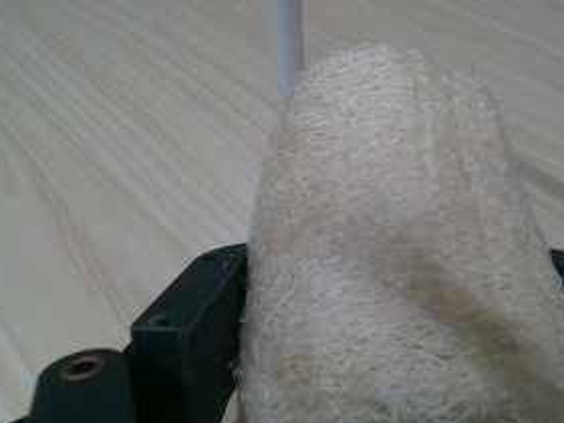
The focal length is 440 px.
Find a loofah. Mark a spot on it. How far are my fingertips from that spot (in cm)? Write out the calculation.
Where the fingertips would meet: at (384, 267), depth ≈ 11.2 cm
Loofah: at (407, 293), depth ≈ 6.8 cm
Ahead = object depth − fingertip depth = 6.8 − 11.2 = -4.4 cm
Right of the fingertips ≈ 0.0 cm
Down from the fingertips ≈ 0.1 cm
Straight-line distance = √(ahead² + right² + down²) = √((-4.4)² + 0.0² + 0.1²) = 4.4 cm
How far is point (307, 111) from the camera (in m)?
0.093
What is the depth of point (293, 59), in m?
0.094
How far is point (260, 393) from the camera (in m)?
0.065
